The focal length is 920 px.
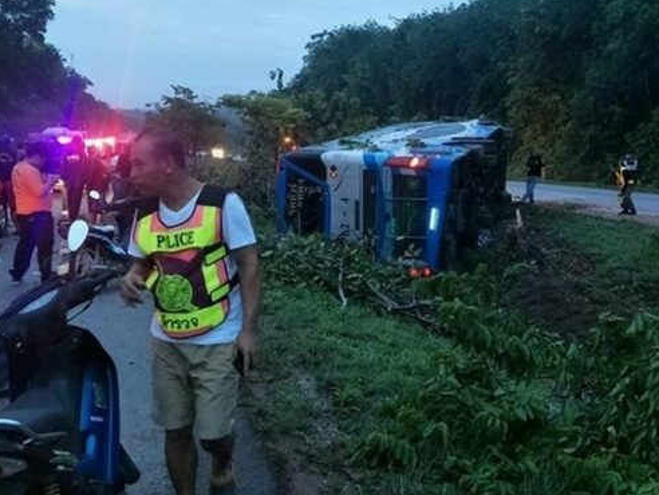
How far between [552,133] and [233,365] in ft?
181

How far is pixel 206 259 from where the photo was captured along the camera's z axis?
13.3ft

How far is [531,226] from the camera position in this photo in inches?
776

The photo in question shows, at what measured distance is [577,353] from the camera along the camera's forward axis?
485cm

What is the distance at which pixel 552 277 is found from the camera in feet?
44.3

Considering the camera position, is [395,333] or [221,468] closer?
[221,468]

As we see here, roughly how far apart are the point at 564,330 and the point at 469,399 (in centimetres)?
564

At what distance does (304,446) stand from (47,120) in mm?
51575

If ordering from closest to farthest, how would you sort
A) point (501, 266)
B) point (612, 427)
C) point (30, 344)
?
point (30, 344) → point (612, 427) → point (501, 266)

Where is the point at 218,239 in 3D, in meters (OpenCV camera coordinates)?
(-0.48, -0.04, 4.07)

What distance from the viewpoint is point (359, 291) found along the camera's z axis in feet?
35.3

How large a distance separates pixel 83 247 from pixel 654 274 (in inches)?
441

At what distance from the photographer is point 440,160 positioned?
1248 centimetres

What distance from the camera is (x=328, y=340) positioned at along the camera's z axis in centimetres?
771

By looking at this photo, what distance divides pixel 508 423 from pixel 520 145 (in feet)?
183

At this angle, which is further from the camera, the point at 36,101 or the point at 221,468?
the point at 36,101

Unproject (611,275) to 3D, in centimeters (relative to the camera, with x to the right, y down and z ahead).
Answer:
(433, 44, 1377)

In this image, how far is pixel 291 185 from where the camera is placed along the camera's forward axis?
48.7 feet

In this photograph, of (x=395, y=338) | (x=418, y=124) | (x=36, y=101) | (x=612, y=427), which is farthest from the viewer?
(x=36, y=101)

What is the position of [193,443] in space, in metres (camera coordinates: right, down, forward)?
(-0.62, 0.90, 4.33)

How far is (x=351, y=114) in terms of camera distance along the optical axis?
3048 cm

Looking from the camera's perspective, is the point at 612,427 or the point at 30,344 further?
the point at 612,427

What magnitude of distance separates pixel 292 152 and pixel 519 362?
34.7 ft
